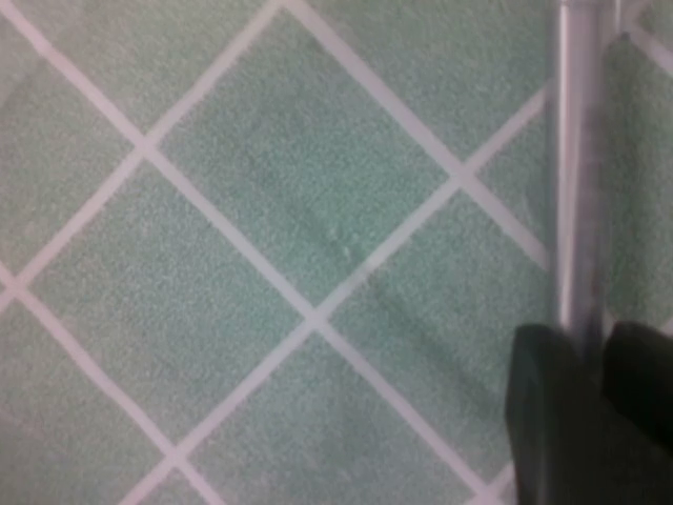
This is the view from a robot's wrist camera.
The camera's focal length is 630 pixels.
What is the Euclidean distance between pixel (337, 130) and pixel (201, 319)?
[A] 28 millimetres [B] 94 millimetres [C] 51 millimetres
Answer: [C] 51 millimetres
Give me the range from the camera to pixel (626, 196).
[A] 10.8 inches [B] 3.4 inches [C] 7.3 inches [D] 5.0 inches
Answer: [D] 5.0 inches
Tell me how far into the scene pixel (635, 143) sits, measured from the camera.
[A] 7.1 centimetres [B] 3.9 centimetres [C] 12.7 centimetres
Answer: [C] 12.7 centimetres
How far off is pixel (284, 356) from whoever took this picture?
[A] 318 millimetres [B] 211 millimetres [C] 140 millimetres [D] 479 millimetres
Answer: [C] 140 millimetres
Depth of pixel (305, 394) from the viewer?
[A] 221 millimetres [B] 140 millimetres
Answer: [B] 140 millimetres
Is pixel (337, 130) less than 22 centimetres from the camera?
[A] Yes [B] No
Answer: [A] Yes
